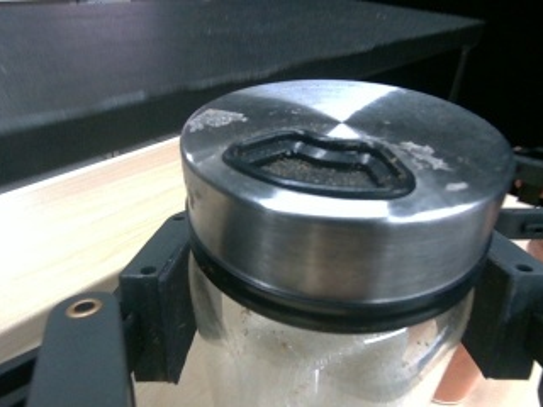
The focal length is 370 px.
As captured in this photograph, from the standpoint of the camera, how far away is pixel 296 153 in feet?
0.229

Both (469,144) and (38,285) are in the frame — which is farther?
(38,285)

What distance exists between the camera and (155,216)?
463mm

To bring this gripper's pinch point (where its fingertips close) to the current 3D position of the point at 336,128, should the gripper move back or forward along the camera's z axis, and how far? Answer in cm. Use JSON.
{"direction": "back", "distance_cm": 3.8}

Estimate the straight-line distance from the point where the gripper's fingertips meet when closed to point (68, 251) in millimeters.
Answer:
377

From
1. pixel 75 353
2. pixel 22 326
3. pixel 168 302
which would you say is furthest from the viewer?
pixel 22 326

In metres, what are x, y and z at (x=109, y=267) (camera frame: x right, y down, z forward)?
(-0.167, 0.066, 0.388)

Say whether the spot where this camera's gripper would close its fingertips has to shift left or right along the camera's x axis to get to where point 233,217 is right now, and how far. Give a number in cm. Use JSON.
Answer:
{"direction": "left", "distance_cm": 2.1}

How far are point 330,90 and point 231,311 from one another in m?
0.058

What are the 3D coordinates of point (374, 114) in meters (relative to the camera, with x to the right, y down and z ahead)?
(0.023, -0.020, 0.081)

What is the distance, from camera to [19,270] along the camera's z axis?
384mm

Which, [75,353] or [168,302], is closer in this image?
[75,353]

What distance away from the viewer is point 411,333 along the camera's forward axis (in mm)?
65

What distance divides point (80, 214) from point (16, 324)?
16.0 centimetres

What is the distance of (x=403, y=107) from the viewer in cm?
8.4

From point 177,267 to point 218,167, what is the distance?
0.029m

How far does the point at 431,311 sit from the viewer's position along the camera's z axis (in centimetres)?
6.4

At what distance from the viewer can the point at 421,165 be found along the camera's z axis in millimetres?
63

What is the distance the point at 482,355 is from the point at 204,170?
2.91 inches

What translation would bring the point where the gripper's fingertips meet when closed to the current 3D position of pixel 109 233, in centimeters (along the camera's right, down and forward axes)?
(-20.2, 2.7, 32.1)

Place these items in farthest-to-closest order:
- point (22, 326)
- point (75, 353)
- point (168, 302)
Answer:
point (22, 326), point (168, 302), point (75, 353)

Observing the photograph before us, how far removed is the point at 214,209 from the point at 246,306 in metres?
0.019

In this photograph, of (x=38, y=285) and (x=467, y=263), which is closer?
(x=467, y=263)

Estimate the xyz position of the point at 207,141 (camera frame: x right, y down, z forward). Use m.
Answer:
(-0.012, -0.012, 0.070)

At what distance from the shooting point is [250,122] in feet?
0.252

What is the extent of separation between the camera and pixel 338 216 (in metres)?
0.053

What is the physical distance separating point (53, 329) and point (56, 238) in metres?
0.416
